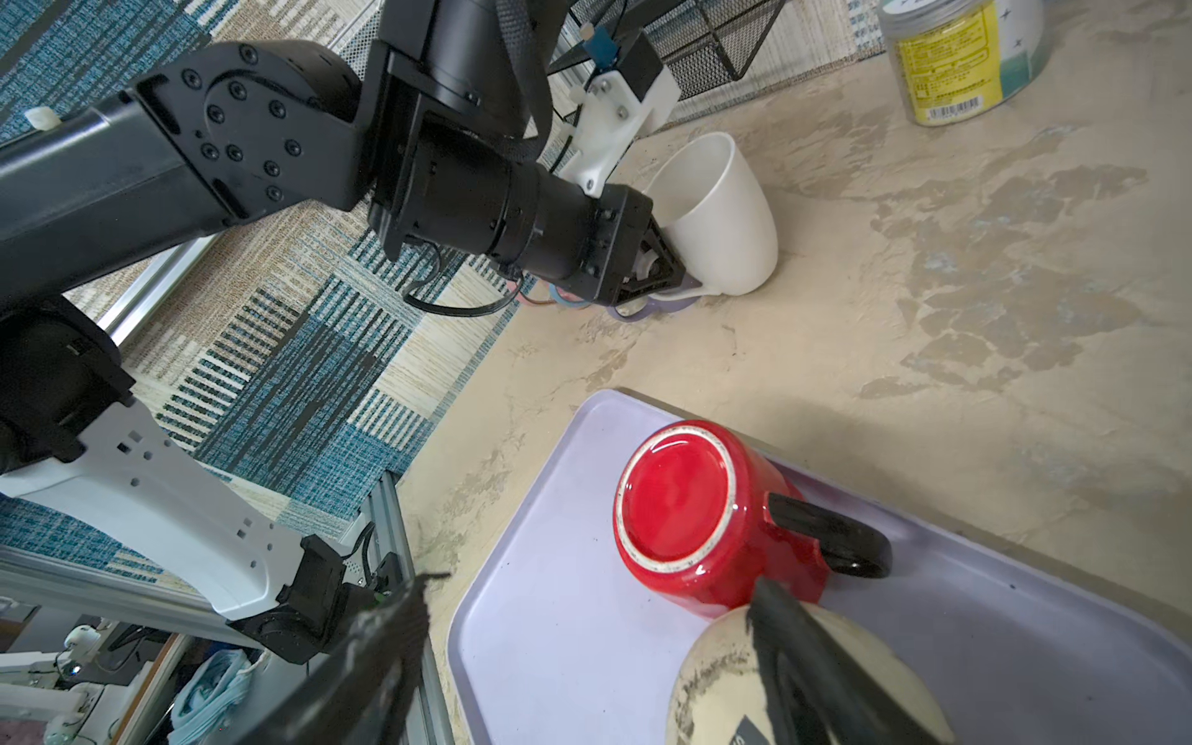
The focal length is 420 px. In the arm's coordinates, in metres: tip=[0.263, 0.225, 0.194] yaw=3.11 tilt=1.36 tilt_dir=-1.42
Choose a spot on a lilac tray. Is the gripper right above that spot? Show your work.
Lilac tray: at (1037, 660)
Going straight down, the gripper lands at: (842, 727)
Offset right in the picture ≈ 0.079 m
Offset up in the picture ≈ 0.010 m
Picture right, in the arm's axes = (cos(yaw), sin(yaw)) = (cos(3.11), sin(3.11)) = (-1.000, 0.032)
Picture up, in the arm's axes = (-sin(yaw), cos(yaw)) = (-0.032, -1.000)
Move = offset right × picture right + offset up × picture up = 0.079 × (-1.000, 0.032) + 0.010 × (-0.032, -1.000) = (-0.079, -0.007) m
Goal = tip + move = (0.263, 0.225) + (-0.079, -0.007) = (0.184, 0.218) m
Length of the move = √((-0.079)² + (-0.007)²) = 0.079 m
Lined up (within 0.02 m)? 0.079 ≥ 0.02, so no
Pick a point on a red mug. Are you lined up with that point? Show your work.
Red mug: at (714, 523)
Going straight down, the gripper lands at: (842, 727)
Offset right in the picture ≈ -0.002 m
Offset up in the picture ≈ 0.057 m
Picture right, in the arm's axes = (cos(yaw), sin(yaw)) = (cos(3.11), sin(3.11)) = (-1.000, 0.032)
Picture up, in the arm's axes = (-sin(yaw), cos(yaw)) = (-0.032, -1.000)
Move = offset right × picture right + offset up × picture up = -0.002 × (-1.000, 0.032) + 0.057 × (-0.032, -1.000) = (0.000, -0.057) m
Goal = tip + move = (0.263, 0.225) + (0.000, -0.057) = (0.263, 0.168) m
Length of the move = √(0.000² + (-0.057)²) = 0.057 m
Lined up (within 0.02 m)? 0.057 ≥ 0.02, so no
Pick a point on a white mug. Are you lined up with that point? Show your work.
White mug: at (714, 215)
Going straight down, the gripper lands at: (842, 727)
Offset right in the picture ≈ 0.055 m, after correcting for the viewing angle (in raw pixels, the point is left of the landing spot)
Offset up in the picture ≈ 0.245 m
Picture right, in the arm's axes = (cos(yaw), sin(yaw)) = (cos(3.11), sin(3.11)) = (-1.000, 0.032)
Picture up, in the arm's axes = (-sin(yaw), cos(yaw)) = (-0.032, -1.000)
Move = offset right × picture right + offset up × picture up = 0.055 × (-1.000, 0.032) + 0.245 × (-0.032, -1.000) = (-0.063, -0.243) m
Goal = tip + move = (0.263, 0.225) + (-0.063, -0.243) = (0.200, -0.018) m
Length of the move = √((-0.063)² + (-0.243)²) = 0.251 m
Lined up (within 0.02 m)? 0.251 ≥ 0.02, so no
